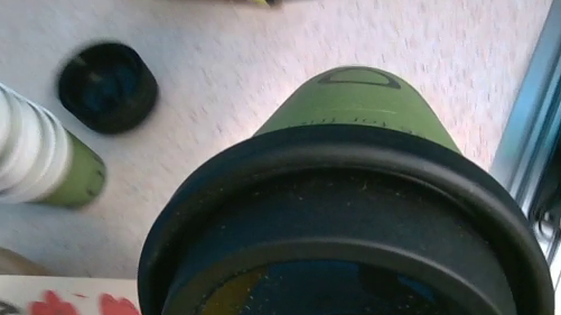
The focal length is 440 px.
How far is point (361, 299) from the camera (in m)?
0.08
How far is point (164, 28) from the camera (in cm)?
50.8
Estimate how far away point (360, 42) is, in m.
0.50
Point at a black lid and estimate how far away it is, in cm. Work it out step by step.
Position in the image: (105, 84)
Edge pixels: (76, 54), (141, 120)
Span in pixels = sqrt((141 - 76)^2 + (120 - 54)^2) = 93 px
True span: about 9.3 cm
Distance from the camera = focal length * true span / span in pixels = 440 * 9.3 / 93 = 44.0 cm
